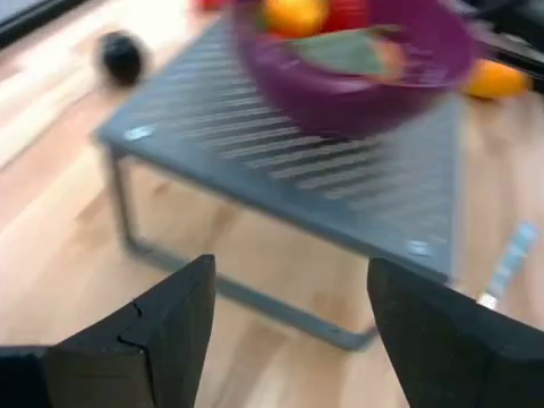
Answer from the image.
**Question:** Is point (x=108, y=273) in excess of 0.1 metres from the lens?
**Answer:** Yes.

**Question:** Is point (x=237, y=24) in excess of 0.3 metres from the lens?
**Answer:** No.

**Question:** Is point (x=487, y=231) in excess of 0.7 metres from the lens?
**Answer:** No.

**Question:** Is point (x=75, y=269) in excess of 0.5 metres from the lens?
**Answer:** No.

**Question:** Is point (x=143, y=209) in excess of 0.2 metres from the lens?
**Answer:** Yes.

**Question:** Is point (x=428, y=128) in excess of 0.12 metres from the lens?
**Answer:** Yes.

